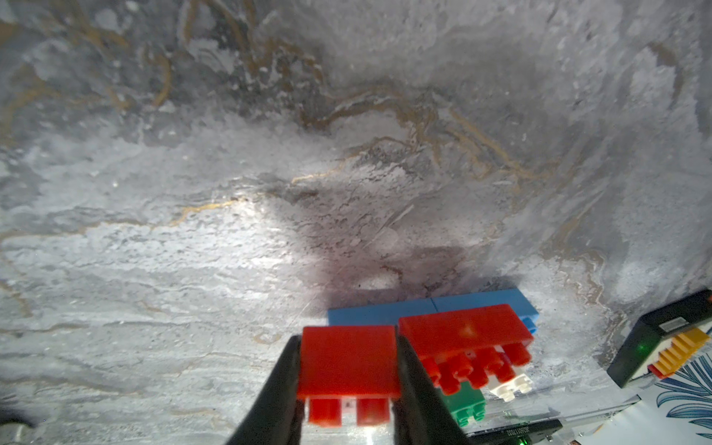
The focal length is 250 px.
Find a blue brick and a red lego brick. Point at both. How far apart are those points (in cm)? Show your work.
Blue brick: pixel (376, 314), depth ~ 13.8 cm
Red lego brick: pixel (468, 343), depth ~ 12.3 cm
Offset across the image ~ 4.5 cm
Depth offset = 13.8 - 12.3 = 1.5 cm
Total distance = sqrt(offset across the image**2 + depth offset**2) = sqrt(4.5**2 + 1.5**2) = 4.7 cm
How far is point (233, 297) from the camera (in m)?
0.120
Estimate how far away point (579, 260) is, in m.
0.161
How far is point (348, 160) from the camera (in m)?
0.093
